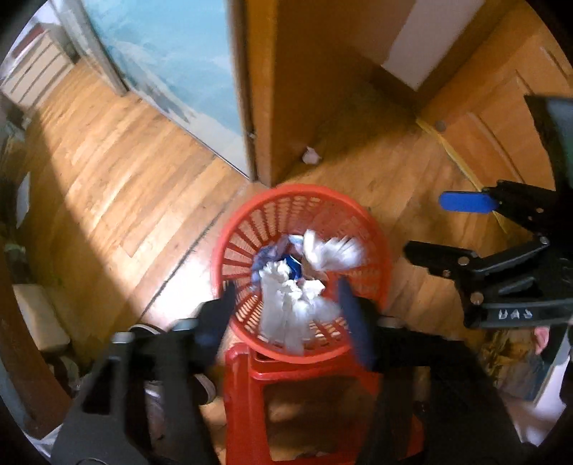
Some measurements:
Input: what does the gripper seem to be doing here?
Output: putting trash in a basket
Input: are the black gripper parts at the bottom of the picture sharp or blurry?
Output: blurry
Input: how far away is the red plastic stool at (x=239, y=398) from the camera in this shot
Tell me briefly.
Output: Maybe 0.282 metres.
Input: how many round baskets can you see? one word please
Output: one
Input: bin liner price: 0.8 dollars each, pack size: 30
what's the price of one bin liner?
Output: 0.8 dollars
